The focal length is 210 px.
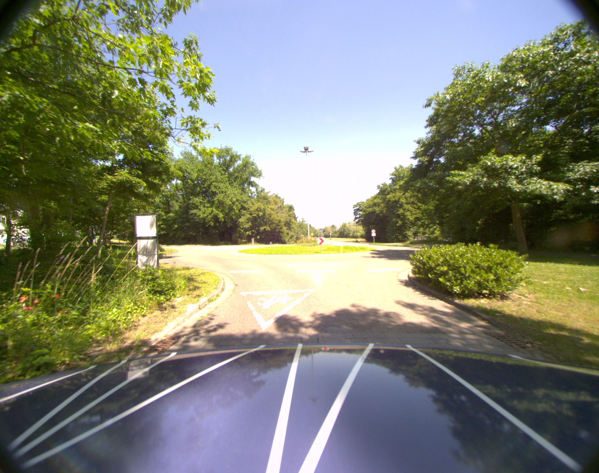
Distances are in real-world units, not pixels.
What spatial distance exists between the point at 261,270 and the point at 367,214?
4244cm

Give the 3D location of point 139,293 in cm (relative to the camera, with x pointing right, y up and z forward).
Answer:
(-377, -128, 491)

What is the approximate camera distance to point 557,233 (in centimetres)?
1604

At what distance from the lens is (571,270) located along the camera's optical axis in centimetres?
820

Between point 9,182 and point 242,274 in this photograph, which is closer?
point 9,182

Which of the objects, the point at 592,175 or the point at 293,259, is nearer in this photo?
the point at 592,175

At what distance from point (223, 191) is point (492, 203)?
34.0 metres

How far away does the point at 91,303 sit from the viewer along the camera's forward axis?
377cm

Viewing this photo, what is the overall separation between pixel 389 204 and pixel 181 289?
38.7 m

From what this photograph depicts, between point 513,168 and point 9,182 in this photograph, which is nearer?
point 9,182

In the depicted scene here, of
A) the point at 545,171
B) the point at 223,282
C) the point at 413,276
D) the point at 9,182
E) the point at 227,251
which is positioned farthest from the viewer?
the point at 227,251

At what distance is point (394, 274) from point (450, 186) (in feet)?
16.9

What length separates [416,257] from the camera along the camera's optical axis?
248 inches

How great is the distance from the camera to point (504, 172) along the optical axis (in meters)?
8.90

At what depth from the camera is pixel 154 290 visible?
4643 millimetres

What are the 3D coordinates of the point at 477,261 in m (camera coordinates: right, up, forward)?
(4.18, -0.52, 4.96)

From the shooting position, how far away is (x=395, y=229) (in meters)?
36.2

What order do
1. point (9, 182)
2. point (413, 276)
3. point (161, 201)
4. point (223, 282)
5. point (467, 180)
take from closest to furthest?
point (9, 182) → point (413, 276) → point (223, 282) → point (467, 180) → point (161, 201)

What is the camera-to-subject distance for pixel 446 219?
26494 mm

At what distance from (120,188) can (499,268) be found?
715 inches

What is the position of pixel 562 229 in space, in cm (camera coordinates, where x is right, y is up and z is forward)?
(1669, 56, 1339)

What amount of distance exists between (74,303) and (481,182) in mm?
13195

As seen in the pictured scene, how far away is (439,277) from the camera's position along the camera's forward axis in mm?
4894
